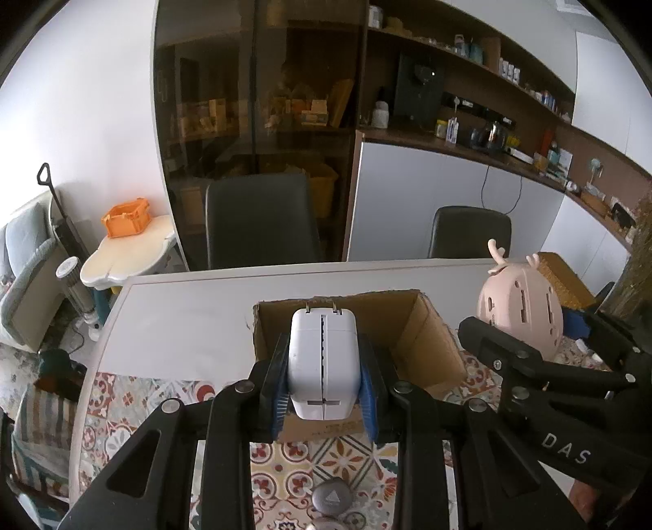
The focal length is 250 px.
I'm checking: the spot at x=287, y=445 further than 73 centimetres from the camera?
no
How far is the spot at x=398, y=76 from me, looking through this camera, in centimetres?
about 90.5 centimetres
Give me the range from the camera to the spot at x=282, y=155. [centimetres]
about 99.0 centimetres
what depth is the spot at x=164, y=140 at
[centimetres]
about 78.2 centimetres
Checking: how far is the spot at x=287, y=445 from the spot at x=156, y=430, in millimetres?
about 308 millimetres
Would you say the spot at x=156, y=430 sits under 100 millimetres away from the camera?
yes
